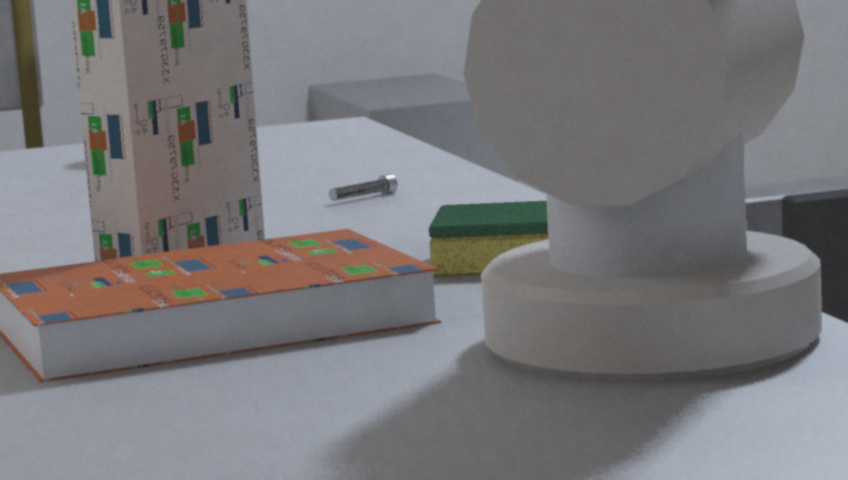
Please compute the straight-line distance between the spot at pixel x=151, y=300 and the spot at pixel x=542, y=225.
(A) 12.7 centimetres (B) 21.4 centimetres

(B)

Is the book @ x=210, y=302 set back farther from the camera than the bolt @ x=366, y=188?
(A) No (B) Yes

(A)

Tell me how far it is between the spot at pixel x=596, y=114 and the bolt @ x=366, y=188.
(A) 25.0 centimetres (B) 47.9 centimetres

(B)

